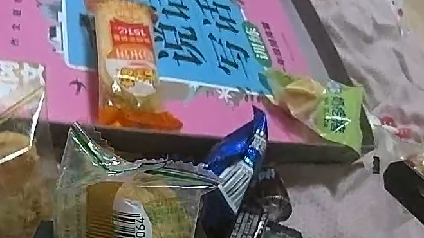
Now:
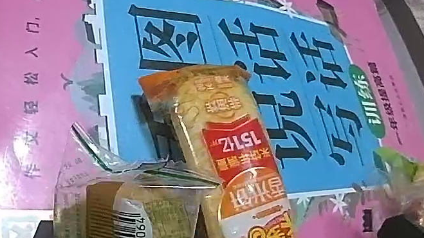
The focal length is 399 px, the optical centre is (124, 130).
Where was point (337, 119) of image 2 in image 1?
[226, 49]
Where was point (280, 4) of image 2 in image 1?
out of view
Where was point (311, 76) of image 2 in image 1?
[207, 21]
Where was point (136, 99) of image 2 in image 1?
[81, 15]
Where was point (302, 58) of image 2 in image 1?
[201, 10]
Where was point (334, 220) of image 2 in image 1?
[219, 103]
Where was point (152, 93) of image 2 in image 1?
[89, 8]
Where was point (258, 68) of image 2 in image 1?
[165, 11]
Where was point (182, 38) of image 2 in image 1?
out of view
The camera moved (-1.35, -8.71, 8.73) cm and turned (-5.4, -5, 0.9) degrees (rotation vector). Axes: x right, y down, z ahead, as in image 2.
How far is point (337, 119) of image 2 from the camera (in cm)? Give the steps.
Match in image 1: (226, 49)
Lens distortion: too large to triangulate
Depth: about 19.8 cm
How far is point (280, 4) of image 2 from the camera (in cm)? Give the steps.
Match in image 1: out of view, so can't triangulate
Depth: about 22.7 cm
